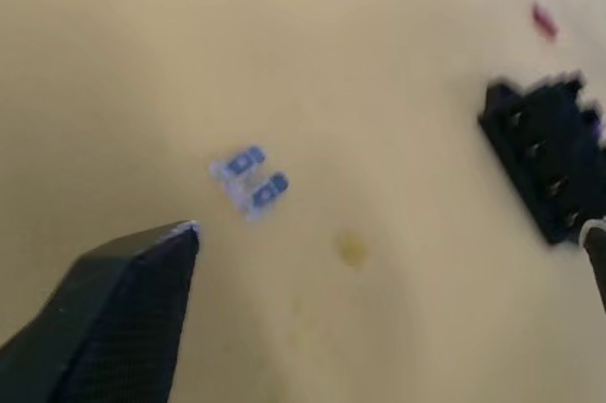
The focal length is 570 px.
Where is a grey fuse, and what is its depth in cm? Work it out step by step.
Pixel: (252, 179)
Opposite edges: (230, 157), (271, 204)
Apparent size = √((271 − 230)² + (204 − 157)²) = 62 px
Actual size ≈ 1.5 cm
Distance = focal length × actual size / apparent size = 570 × 1.5 / 62 = 13.8 cm
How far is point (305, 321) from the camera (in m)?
0.138
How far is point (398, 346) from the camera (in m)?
0.155
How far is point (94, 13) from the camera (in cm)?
13.2
